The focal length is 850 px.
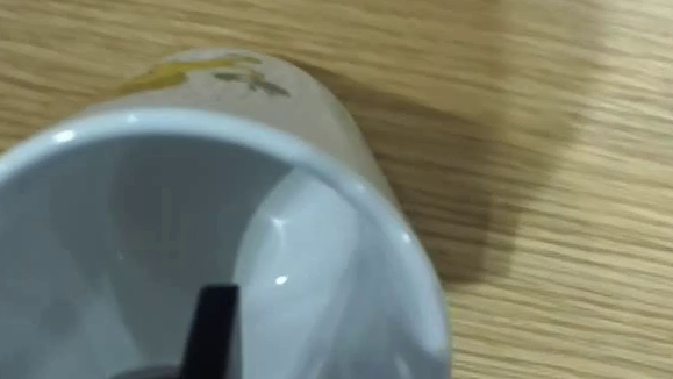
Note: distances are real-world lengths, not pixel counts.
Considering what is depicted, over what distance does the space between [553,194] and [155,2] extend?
116mm

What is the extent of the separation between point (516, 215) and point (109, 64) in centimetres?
11.5

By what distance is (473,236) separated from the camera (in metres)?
0.237

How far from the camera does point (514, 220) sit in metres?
0.235

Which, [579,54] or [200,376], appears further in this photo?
[579,54]

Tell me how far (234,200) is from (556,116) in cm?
8.6

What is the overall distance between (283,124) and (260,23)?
3.45 inches

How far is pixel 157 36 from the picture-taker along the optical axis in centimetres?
21.3

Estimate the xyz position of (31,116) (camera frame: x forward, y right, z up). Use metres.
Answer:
(0.220, -0.079, 0.019)

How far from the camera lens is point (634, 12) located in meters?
0.214

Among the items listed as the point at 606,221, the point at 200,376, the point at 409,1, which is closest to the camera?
the point at 200,376

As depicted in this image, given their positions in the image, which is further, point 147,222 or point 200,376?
point 147,222

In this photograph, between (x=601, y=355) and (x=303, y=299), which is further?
(x=601, y=355)

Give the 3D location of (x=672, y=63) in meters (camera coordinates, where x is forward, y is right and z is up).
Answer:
(0.220, 0.084, 0.031)

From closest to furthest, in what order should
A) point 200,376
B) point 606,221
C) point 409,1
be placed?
point 200,376 < point 409,1 < point 606,221

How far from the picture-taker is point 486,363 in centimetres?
25.3

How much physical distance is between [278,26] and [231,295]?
0.087 meters

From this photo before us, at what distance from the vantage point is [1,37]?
0.212 metres

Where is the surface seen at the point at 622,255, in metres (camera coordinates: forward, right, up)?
(0.240, 0.079, -0.018)

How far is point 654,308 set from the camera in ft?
0.812

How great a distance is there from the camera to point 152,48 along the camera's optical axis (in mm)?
214

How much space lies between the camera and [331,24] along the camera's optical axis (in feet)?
0.700

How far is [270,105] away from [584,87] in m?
0.106
